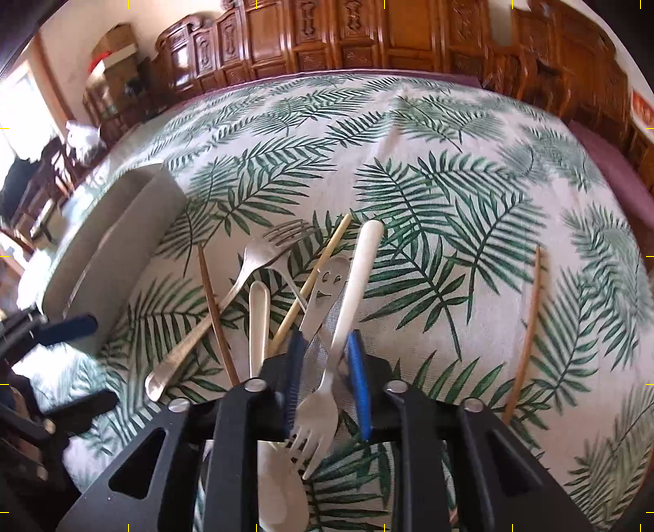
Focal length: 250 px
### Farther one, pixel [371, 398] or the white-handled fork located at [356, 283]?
the white-handled fork located at [356, 283]

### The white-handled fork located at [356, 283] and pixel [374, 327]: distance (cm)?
~3cm

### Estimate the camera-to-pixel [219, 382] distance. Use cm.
~13cm

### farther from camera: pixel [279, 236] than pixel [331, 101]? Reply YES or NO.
NO

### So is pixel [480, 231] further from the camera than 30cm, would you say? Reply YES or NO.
NO

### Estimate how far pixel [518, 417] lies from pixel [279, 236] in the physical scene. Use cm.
~19cm

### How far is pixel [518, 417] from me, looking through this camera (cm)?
~9cm

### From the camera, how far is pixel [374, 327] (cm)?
~14cm

